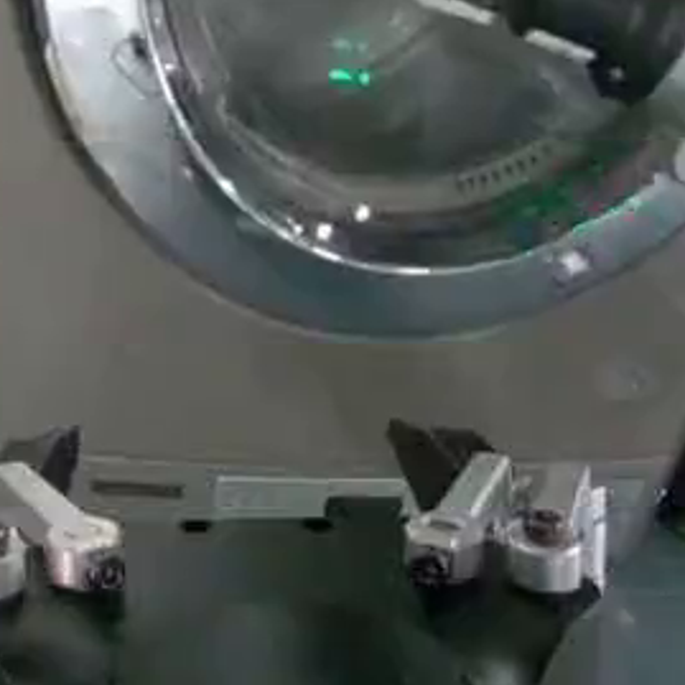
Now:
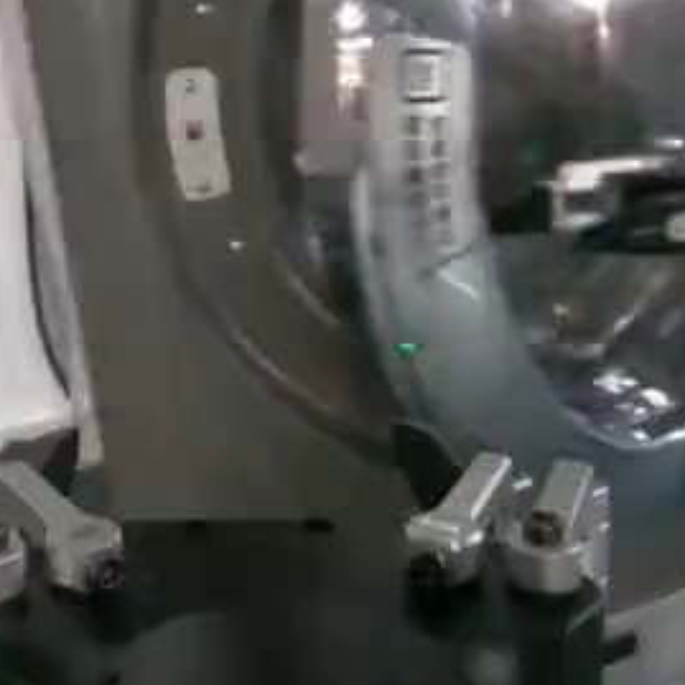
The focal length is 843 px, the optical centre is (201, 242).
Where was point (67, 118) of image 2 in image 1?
out of view
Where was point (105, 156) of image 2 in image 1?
out of view
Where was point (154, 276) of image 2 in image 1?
[3, 35]
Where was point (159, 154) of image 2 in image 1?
out of view
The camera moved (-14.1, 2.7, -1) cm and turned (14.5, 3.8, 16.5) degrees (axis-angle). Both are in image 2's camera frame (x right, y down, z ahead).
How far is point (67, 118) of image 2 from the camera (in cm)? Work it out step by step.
Match in image 1: out of view, so can't triangulate
Depth ~ 51.1 cm
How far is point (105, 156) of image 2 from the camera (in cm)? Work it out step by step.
Match in image 1: out of view, so can't triangulate
Depth ~ 51.7 cm
